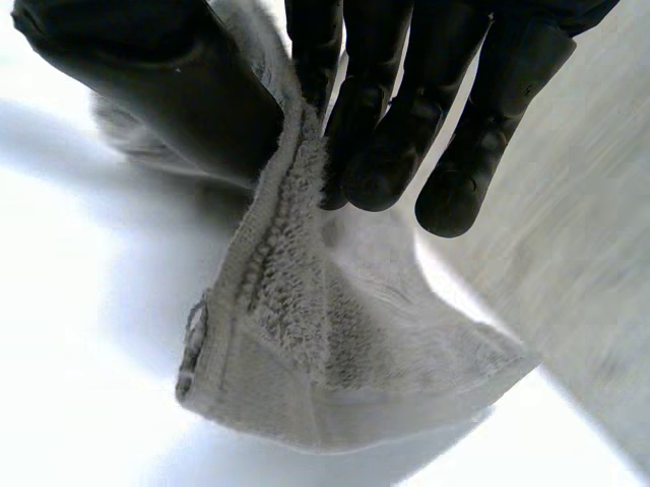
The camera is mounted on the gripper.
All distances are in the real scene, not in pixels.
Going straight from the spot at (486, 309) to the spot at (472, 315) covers 5.0 cm.
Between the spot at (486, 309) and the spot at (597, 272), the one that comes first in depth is the spot at (597, 272).
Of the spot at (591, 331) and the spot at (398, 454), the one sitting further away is the spot at (591, 331).
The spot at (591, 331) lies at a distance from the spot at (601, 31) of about 41.9 cm.
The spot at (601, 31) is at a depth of 55.6 cm.
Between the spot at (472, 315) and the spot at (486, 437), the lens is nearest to the spot at (486, 437).
